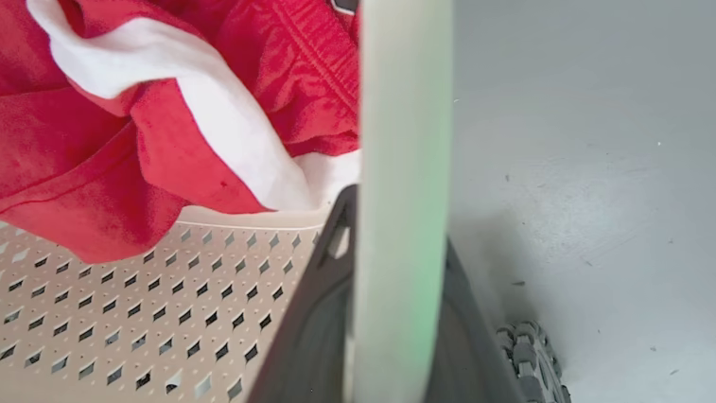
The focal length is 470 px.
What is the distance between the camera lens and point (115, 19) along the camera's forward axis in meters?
0.151

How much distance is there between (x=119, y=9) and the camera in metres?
0.150

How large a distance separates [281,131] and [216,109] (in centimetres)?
2.8

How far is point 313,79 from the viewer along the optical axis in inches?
6.83

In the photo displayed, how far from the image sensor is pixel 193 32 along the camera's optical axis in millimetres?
153

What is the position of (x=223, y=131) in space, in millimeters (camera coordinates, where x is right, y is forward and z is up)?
(-48, 168, 25)

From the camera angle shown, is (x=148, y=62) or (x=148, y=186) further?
(x=148, y=186)

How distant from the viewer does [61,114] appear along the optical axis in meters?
0.178

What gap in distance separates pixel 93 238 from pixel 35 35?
8.1 centimetres

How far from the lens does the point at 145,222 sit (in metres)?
0.205

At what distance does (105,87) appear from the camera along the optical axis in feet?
0.525

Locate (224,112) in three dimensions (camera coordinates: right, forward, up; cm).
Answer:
(-4.7, 16.3, 3.1)

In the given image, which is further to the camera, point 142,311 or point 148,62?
point 142,311

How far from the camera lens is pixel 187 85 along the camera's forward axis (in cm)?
15.7

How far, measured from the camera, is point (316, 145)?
192 millimetres

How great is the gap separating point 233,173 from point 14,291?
11.6cm

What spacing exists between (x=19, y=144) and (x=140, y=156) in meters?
0.042

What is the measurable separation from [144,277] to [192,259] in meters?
0.021

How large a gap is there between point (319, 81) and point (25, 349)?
0.155 meters

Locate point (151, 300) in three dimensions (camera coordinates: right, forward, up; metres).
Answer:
(-0.088, 0.205, -0.042)
